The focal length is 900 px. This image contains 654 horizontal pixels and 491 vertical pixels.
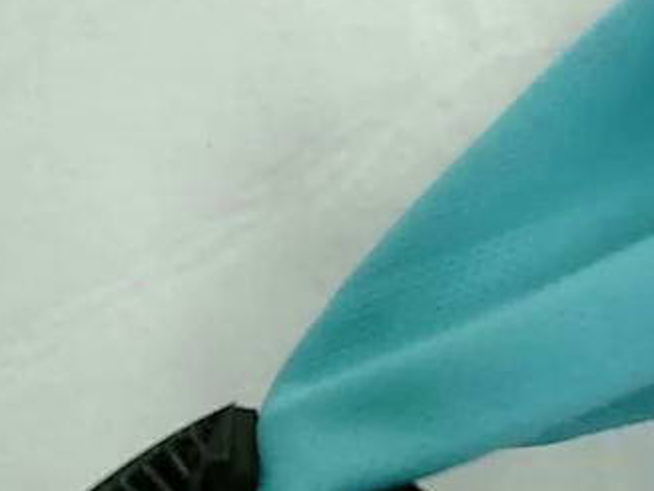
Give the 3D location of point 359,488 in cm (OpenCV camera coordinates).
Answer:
(0.4, 3.1, 11.4)

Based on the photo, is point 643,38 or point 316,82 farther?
point 316,82

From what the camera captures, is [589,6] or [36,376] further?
[36,376]

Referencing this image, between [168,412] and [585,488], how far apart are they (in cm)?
12.0

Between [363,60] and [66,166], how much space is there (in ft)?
0.378

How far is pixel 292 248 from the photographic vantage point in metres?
0.227

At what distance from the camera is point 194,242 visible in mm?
249

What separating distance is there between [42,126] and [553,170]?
199 mm

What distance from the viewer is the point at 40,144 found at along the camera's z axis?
0.294 m

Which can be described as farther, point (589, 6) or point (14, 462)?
point (14, 462)

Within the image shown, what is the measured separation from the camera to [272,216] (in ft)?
0.759

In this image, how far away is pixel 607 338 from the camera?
125 millimetres

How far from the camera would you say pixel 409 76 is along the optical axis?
209 mm

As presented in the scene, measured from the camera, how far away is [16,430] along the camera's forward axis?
293 mm

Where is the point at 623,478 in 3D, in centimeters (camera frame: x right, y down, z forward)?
(5.7, 4.5, 17.2)

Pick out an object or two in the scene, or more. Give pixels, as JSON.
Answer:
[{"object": "teal shirt", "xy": [629, 288]}]

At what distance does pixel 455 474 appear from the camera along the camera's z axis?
0.642 ft
